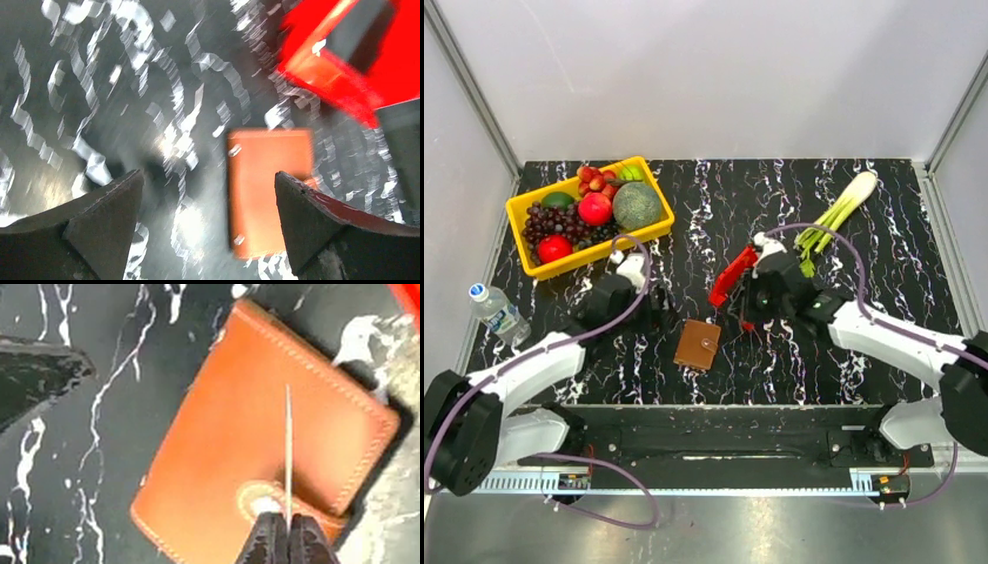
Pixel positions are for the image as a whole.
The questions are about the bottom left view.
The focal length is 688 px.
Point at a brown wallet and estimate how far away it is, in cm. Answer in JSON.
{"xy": [231, 458], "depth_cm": 27.1}
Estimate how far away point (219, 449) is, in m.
0.273
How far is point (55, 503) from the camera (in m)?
0.341
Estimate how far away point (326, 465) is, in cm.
25.4
